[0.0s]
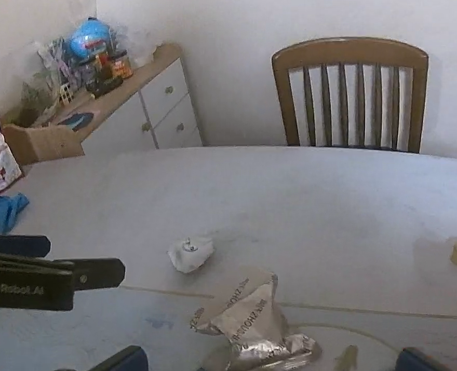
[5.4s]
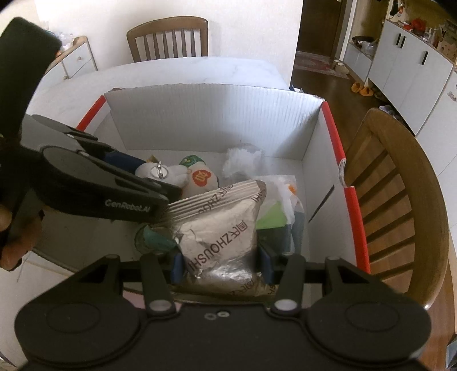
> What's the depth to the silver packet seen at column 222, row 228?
0.122 m
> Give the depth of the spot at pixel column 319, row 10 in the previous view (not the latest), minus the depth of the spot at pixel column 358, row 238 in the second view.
0.929 m
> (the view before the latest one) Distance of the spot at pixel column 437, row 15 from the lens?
0.938 m
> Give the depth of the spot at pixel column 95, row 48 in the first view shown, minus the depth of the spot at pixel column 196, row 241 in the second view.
1.036 m
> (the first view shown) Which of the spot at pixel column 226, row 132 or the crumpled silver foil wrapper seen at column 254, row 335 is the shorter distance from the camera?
the crumpled silver foil wrapper seen at column 254, row 335
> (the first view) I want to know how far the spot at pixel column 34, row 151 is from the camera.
0.834 m
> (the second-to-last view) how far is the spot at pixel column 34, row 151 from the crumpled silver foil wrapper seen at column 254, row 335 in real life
0.751 m
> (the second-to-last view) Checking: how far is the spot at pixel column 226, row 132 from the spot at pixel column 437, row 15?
0.820 m
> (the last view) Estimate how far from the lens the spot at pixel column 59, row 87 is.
0.500 m
